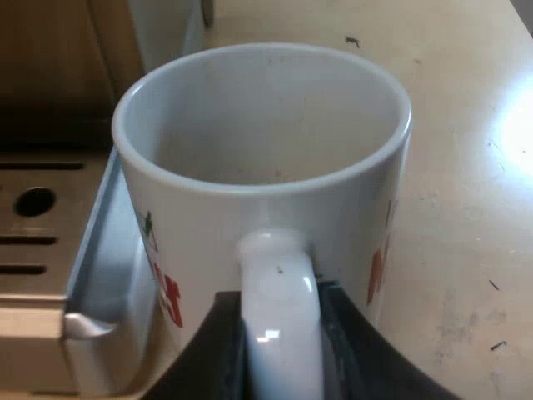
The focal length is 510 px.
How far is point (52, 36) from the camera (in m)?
0.243
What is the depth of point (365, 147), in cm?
17.2
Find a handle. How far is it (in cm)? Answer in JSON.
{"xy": [279, 292], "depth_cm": 10.1}
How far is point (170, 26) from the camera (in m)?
0.309
